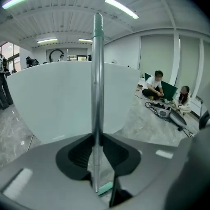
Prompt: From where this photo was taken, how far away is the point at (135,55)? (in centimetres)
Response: Depth: 240.9 centimetres.

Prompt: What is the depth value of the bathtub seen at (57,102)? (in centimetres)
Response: It's 18.2 centimetres away.

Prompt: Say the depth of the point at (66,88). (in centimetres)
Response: About 18.1 centimetres.

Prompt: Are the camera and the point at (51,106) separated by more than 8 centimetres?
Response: Yes.

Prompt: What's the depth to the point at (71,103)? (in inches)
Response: Maybe 8.5 inches.

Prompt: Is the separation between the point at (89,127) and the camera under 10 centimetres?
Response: No.

